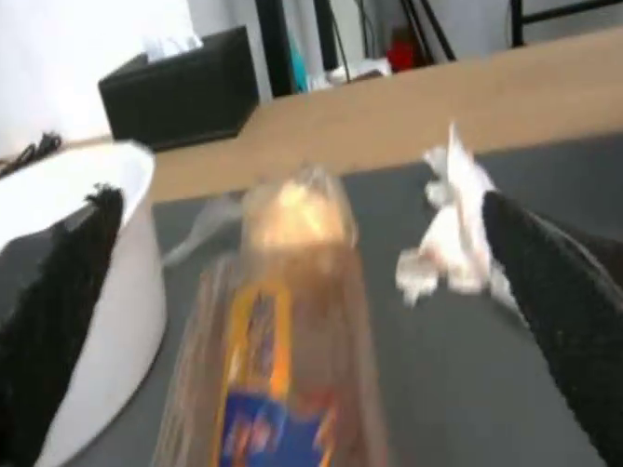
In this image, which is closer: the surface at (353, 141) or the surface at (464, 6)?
the surface at (353, 141)
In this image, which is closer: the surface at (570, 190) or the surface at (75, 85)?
the surface at (570, 190)
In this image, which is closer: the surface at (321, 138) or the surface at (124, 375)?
the surface at (124, 375)
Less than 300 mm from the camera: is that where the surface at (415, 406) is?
yes
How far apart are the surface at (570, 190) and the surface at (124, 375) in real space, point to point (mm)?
334 mm
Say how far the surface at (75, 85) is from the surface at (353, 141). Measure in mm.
555 mm
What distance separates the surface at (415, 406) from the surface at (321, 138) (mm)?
343 mm
